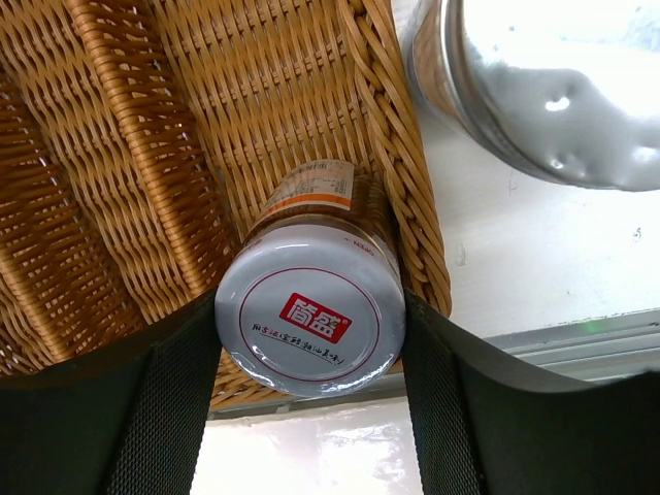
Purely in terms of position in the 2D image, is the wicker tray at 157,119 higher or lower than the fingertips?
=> higher
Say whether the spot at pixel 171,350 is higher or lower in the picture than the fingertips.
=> lower
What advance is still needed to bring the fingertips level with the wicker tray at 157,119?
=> approximately 2.8 in
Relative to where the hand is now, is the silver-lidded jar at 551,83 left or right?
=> right
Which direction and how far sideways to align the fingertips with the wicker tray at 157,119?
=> left 2.7 in
